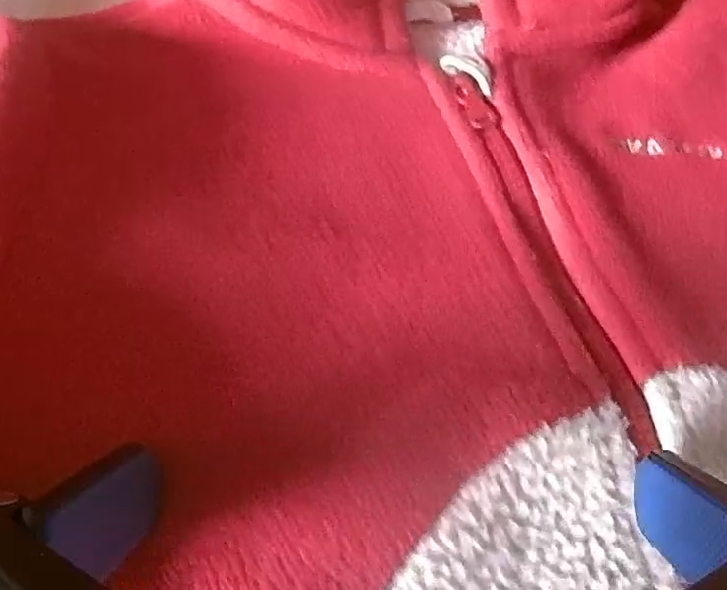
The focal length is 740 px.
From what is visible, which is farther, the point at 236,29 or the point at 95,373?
the point at 236,29

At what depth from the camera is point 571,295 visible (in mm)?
187

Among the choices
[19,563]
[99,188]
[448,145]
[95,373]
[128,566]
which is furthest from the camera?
[448,145]

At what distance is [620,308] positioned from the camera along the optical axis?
183 millimetres

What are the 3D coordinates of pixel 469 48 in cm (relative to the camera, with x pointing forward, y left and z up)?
(24.0, -3.6, 8.3)

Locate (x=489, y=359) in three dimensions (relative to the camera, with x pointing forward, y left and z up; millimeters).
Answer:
(173, -30, -15)

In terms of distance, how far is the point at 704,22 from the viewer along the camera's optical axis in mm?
263

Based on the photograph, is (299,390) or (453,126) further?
(453,126)

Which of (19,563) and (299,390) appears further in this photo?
(299,390)

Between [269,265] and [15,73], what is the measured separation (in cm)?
9.5

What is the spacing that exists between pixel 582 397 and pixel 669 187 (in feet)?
0.28

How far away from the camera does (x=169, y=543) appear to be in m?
0.14

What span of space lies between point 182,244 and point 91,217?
0.03 m

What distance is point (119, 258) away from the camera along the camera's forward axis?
0.574ft

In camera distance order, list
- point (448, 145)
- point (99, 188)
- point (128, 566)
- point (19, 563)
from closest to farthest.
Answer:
point (19, 563) < point (128, 566) < point (99, 188) < point (448, 145)

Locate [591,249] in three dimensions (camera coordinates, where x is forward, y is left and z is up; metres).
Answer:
(0.195, -0.062, 0.012)

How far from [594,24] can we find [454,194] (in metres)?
0.09

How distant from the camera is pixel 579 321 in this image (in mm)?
182

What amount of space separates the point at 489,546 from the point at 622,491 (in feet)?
0.11

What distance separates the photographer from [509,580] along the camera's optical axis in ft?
0.46

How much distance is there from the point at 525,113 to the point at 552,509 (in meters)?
0.13

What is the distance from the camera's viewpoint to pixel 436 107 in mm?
224

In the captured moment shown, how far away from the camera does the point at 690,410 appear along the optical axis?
0.17 meters
